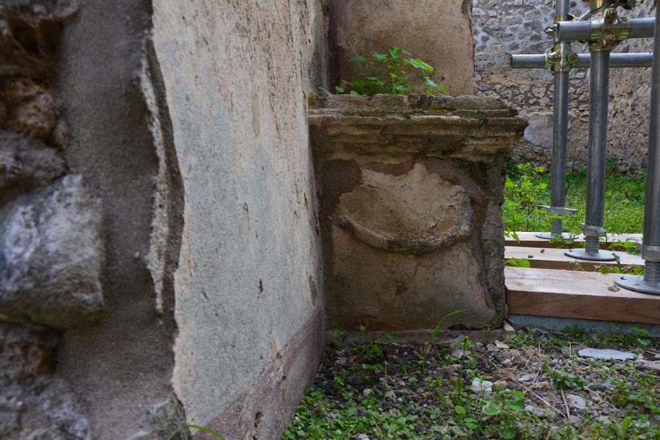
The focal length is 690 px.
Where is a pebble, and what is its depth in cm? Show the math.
Pixel: (606, 354)
Opposite edges: (577, 352), (638, 356)
Apparent size = √((638 − 577)² + (356 − 352)²) = 61 px
Physical size ≈ 13.4 cm
Distance = focal length × physical size ÷ apparent size = 690 × 13.4 ÷ 61 = 151.6 cm
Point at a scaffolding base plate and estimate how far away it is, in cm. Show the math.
Pixel: (589, 255)
Opposite edges: (564, 252), (615, 258)
Apparent size = √((615 − 564)² + (258 − 252)²) = 51 px
Physical size ≈ 14.6 cm
Distance = focal length × physical size ÷ apparent size = 690 × 14.6 ÷ 51 = 197.5 cm
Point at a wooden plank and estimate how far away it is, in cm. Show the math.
Pixel: (562, 259)
Opposite edges: (504, 254), (642, 265)
Apparent size = √((642 − 504)² + (265 − 254)²) = 138 px
Physical size ≈ 39.2 cm
Distance = focal length × physical size ÷ apparent size = 690 × 39.2 ÷ 138 = 196.0 cm
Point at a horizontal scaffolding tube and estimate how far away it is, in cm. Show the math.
Pixel: (584, 60)
Opposite edges: (511, 62), (652, 59)
Apparent size = √((652 − 511)² + (62 − 59)²) = 141 px
Physical size ≈ 45.8 cm
Distance = focal length × physical size ÷ apparent size = 690 × 45.8 ÷ 141 = 224.1 cm
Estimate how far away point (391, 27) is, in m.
1.68
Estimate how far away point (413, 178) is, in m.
1.54
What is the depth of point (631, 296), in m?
1.56
